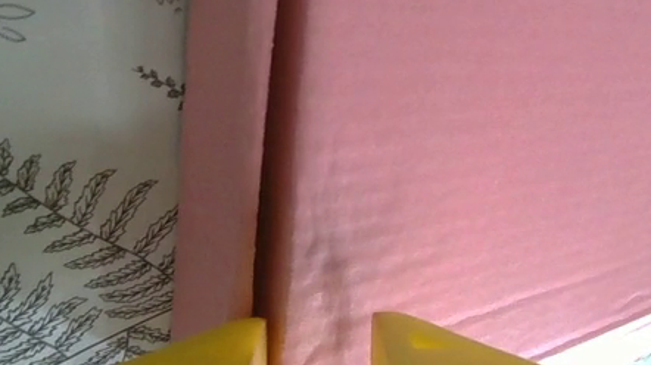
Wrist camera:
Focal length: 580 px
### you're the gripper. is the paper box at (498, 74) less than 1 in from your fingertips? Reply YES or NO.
NO

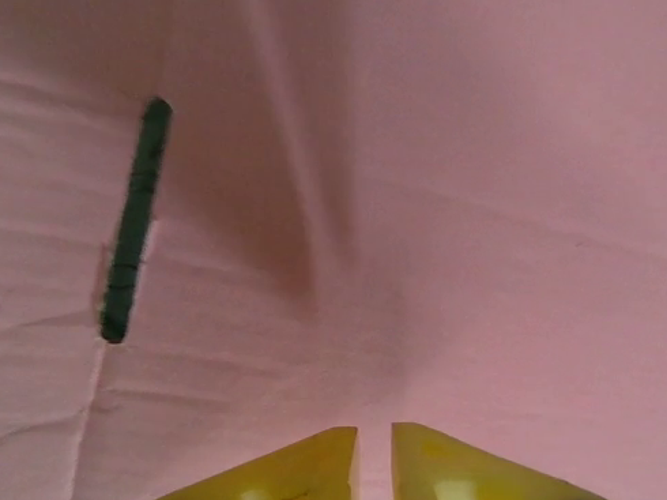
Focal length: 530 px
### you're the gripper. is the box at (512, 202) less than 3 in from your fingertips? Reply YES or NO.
YES

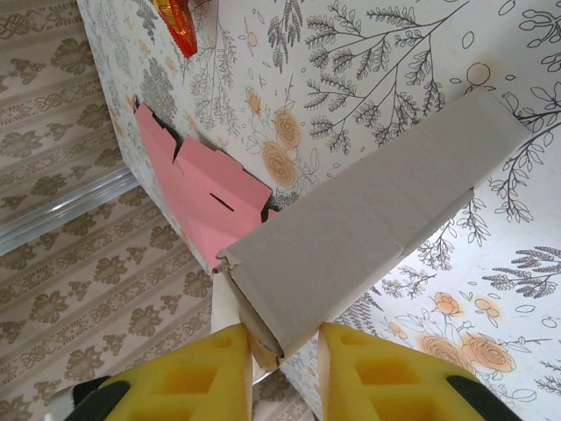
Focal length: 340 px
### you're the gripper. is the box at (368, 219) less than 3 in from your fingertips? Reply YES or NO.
YES

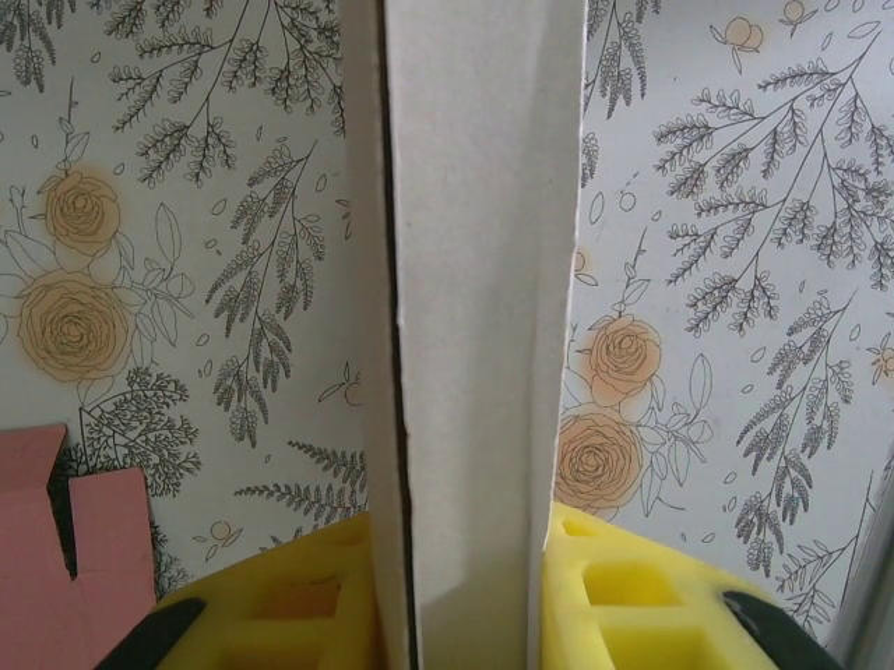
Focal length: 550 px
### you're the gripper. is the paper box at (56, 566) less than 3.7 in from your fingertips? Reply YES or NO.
NO

